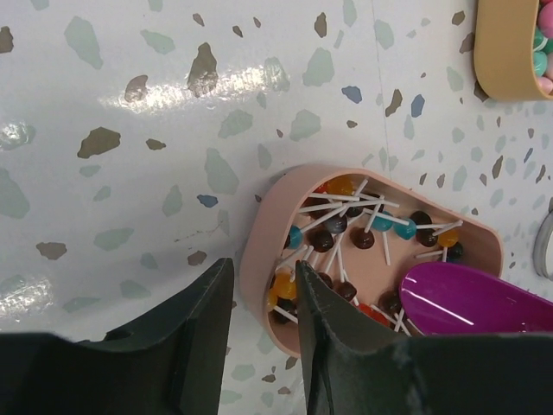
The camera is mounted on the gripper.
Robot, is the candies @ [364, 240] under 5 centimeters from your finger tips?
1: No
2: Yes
1
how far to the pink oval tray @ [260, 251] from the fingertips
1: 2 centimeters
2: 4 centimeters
1
